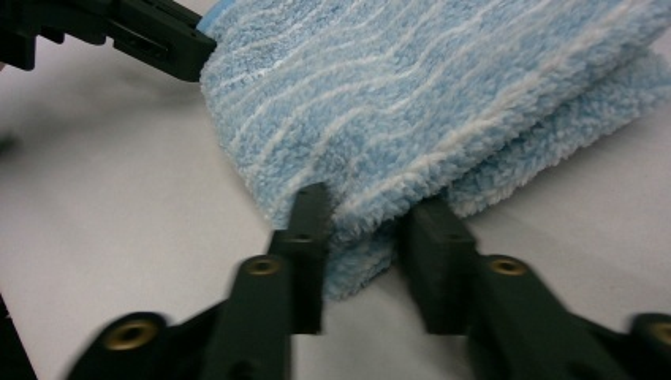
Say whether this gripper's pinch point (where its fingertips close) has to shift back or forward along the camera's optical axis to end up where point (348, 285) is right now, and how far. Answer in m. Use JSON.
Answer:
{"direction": "back", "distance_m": 0.018}

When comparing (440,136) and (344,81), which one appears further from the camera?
(344,81)

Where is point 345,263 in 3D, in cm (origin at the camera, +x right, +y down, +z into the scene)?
(0.3, 2.0, 9.2)

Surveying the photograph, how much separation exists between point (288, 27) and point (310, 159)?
76mm

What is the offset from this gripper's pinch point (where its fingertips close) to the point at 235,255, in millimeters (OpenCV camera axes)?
(-46, 18, 16)

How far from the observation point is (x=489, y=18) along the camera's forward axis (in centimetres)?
9.6

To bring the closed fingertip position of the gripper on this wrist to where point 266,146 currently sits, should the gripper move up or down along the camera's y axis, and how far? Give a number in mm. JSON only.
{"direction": "up", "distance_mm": 21}

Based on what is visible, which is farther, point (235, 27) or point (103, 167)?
point (103, 167)

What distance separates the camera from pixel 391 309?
0.105 metres

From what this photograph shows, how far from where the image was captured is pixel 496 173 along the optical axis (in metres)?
0.088

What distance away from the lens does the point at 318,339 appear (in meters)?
0.107

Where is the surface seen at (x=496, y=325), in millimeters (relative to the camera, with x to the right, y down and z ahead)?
(27, 23, 57)

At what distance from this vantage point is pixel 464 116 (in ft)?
0.283

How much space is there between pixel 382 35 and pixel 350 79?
2.5 centimetres

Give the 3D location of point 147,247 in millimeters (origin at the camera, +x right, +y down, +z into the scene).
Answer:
(-77, 24, 142)

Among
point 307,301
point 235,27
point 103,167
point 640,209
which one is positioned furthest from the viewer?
point 103,167

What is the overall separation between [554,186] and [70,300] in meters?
0.187

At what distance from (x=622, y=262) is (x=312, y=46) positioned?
126mm

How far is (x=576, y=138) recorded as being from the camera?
86 mm

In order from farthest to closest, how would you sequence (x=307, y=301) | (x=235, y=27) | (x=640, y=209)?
(x=235, y=27)
(x=640, y=209)
(x=307, y=301)

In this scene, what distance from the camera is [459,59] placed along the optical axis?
0.316 ft

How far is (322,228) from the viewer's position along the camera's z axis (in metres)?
0.076

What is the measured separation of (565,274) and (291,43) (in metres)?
0.128

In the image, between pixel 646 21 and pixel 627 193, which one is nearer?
pixel 646 21

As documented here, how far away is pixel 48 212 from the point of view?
6.64 inches

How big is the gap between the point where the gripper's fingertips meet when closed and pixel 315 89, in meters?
0.045

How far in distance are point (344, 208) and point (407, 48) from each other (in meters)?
0.063
